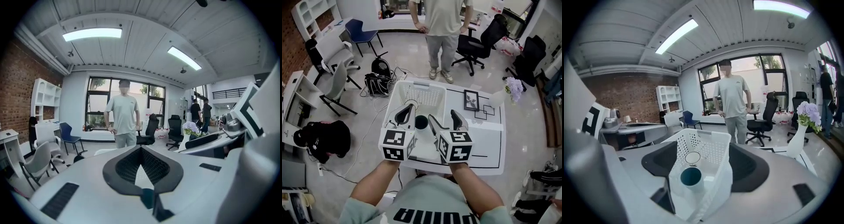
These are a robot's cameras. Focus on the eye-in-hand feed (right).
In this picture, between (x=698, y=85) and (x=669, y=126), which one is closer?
(x=669, y=126)

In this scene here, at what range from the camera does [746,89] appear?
0.932m

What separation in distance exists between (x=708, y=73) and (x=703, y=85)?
557 mm

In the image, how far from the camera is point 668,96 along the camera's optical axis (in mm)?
2520

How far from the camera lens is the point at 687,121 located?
220.7 centimetres

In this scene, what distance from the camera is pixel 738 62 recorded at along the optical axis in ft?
6.548

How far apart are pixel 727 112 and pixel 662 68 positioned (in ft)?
8.818

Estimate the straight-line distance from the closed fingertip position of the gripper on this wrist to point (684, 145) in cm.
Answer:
29.0

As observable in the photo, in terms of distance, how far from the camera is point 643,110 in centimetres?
181.0

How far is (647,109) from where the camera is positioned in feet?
6.290

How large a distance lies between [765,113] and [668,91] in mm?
3278

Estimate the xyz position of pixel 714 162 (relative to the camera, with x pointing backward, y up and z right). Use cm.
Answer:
(-30.6, -28.7, 5.4)

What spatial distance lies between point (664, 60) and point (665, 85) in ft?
3.391

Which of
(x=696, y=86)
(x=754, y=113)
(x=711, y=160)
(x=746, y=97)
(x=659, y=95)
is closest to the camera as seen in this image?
(x=711, y=160)

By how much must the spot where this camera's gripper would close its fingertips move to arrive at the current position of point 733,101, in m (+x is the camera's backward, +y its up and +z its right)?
(-0.878, 0.198, 0.464)

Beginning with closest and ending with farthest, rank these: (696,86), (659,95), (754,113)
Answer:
(754,113) → (659,95) → (696,86)

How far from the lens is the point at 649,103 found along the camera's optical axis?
2.014m

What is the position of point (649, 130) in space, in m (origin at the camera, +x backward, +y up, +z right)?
(-0.097, -0.035, -0.098)

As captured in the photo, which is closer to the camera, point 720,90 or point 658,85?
point 720,90

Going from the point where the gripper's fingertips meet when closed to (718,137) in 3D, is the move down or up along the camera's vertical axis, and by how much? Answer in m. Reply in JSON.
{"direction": "down", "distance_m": 0.065}

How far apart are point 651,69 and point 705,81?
2189 millimetres

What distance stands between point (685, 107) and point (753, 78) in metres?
3.225

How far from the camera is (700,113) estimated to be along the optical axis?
2.969 m

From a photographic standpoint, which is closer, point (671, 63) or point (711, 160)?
point (711, 160)

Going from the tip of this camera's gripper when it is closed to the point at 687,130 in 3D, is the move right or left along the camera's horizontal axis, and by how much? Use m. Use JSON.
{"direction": "left", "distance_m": 0.084}

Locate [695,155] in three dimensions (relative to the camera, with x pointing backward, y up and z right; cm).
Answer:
(-30.2, -23.1, -4.4)

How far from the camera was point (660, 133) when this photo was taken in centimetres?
12.2
